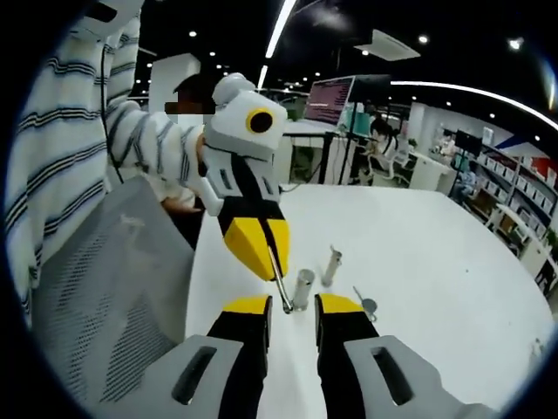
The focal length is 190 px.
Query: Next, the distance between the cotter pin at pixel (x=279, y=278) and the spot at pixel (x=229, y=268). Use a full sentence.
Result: Measured point to point, the cotter pin at pixel (x=279, y=278) and the spot at pixel (x=229, y=268) are 18.0 centimetres apart.
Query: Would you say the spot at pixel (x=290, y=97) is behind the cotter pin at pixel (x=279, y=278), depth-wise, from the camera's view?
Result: Yes
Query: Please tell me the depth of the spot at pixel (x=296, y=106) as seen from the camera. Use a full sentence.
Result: Relative to the camera, the spot at pixel (x=296, y=106) sits at a depth of 461.6 centimetres.
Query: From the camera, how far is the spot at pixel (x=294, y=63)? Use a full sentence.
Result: The spot at pixel (x=294, y=63) lies at roughly 358.0 centimetres from the camera.
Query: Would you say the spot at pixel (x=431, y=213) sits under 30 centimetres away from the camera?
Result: No
